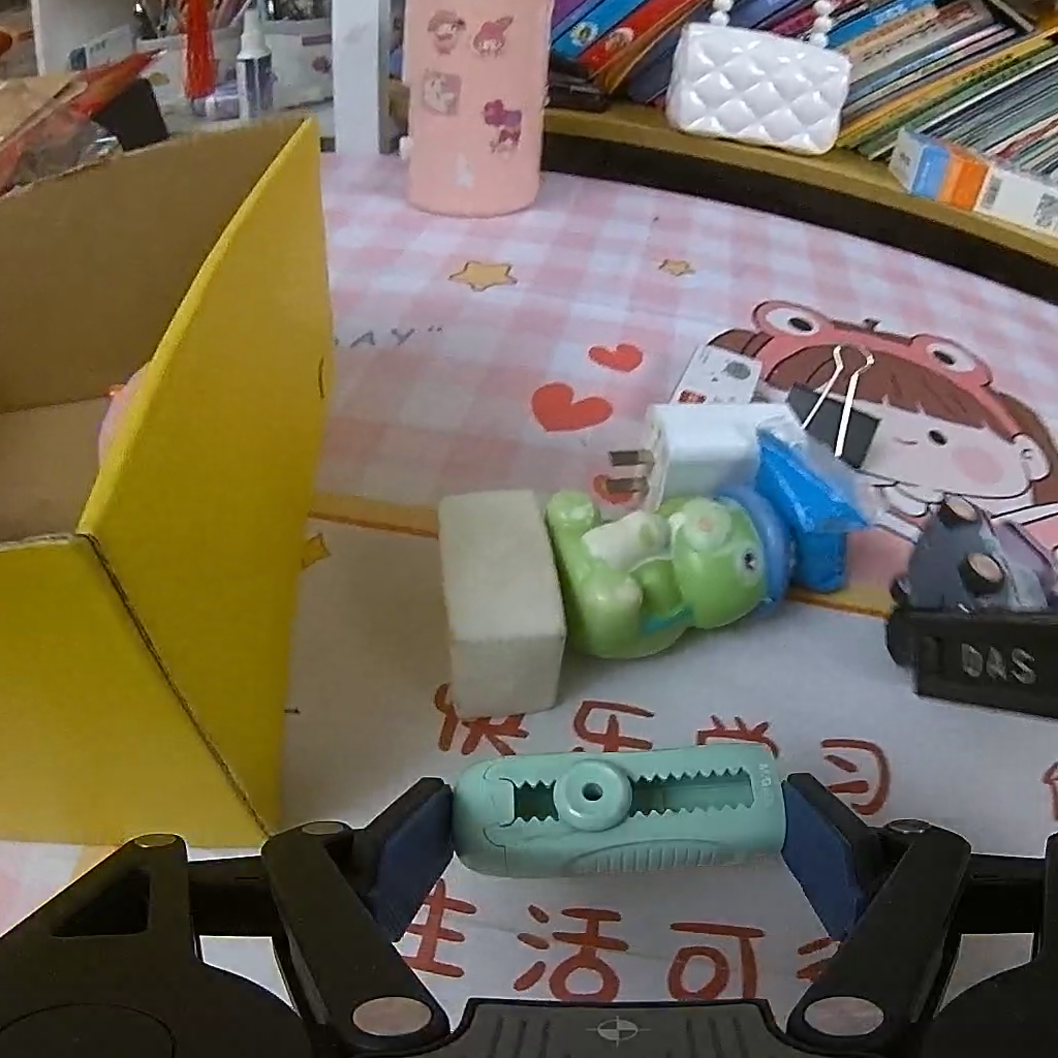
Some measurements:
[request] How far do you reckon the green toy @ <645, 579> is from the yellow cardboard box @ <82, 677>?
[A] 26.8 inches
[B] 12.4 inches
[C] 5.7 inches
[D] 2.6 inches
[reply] [C] 5.7 inches
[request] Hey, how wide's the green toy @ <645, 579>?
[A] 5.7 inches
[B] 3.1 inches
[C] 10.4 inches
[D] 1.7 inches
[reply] [D] 1.7 inches
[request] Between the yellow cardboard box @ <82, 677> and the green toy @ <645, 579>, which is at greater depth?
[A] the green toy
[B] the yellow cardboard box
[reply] [A] the green toy
